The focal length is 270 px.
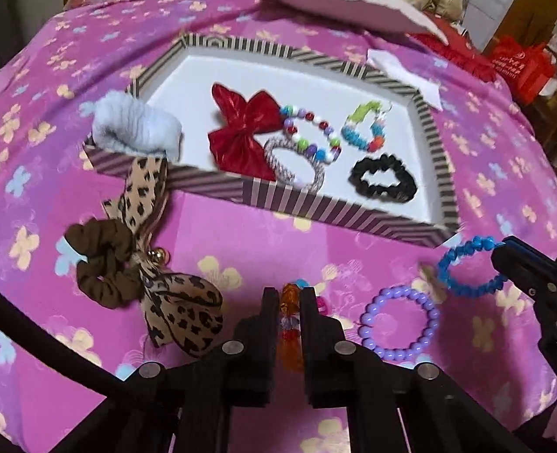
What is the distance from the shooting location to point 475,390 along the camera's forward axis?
0.161m

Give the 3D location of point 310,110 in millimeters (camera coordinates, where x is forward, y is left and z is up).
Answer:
(281, -35, 131)

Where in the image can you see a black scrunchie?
[382, 182]

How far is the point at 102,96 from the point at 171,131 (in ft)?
0.529

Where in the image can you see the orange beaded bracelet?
[289, 328]

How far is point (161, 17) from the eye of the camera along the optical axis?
388 mm

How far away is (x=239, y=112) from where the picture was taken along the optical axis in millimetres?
232

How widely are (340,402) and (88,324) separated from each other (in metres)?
0.176

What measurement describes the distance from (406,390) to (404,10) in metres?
0.631

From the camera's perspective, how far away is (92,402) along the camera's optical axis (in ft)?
0.400

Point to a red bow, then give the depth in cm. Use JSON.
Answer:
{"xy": [242, 129], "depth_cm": 22.6}

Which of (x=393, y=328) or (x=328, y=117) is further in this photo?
(x=328, y=117)

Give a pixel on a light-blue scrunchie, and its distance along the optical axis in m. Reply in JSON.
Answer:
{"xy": [137, 129], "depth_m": 0.184}

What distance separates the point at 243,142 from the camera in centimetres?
22.3

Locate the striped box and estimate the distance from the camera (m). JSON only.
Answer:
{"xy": [334, 208], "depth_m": 0.192}

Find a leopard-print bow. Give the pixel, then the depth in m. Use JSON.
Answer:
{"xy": [176, 308], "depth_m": 0.147}

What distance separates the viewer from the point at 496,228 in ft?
0.847

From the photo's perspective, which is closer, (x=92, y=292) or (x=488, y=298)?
(x=92, y=292)

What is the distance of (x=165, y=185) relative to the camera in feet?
0.579

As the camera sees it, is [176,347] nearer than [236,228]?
Yes

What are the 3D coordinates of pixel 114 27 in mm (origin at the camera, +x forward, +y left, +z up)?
(361, 343, 407)

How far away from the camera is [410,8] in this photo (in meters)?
0.385

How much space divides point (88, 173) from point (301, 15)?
1.756ft
